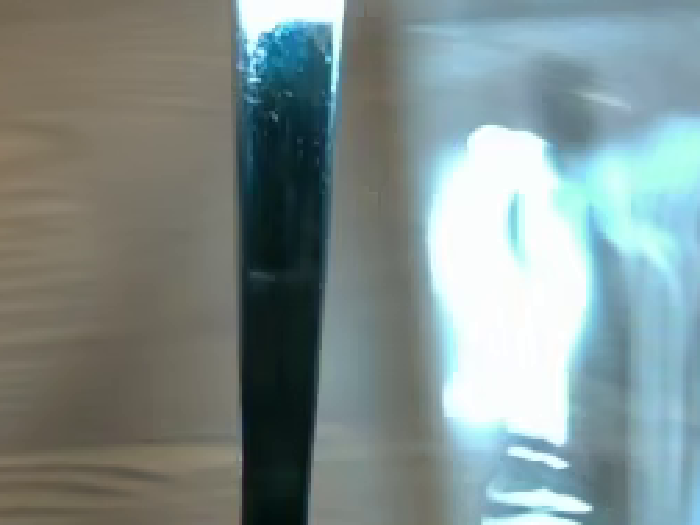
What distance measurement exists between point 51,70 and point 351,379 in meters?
0.166

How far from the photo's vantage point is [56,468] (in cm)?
32.3

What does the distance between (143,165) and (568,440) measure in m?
0.189

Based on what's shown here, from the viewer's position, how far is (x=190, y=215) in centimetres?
33.9

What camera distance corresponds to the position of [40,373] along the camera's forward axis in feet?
1.073

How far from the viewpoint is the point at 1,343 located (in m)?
0.327

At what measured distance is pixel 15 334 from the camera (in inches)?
12.91

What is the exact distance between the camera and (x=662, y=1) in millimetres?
354

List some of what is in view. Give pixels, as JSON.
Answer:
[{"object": "thin utensil", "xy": [276, 168]}]

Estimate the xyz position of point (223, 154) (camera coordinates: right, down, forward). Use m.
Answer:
(-0.049, -0.042, 0.343)

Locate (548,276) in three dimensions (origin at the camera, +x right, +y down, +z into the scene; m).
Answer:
(0.074, 0.005, 0.348)

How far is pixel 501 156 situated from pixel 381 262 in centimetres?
6.2

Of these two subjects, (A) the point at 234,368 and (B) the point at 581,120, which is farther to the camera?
(B) the point at 581,120

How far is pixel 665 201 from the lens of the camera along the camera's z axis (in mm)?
355

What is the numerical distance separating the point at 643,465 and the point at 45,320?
228mm

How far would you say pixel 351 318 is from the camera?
0.339 metres
